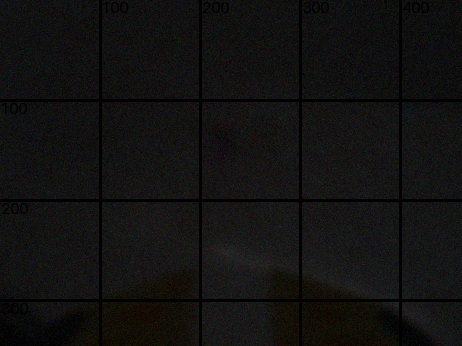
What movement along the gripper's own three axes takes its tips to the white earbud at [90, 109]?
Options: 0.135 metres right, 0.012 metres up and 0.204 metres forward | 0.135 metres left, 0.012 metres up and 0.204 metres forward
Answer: 0.135 metres left, 0.012 metres up and 0.204 metres forward
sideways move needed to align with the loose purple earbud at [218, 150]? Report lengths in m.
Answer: 0.010 metres left
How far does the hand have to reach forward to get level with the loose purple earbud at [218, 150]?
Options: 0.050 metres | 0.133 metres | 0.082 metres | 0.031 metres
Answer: 0.133 metres
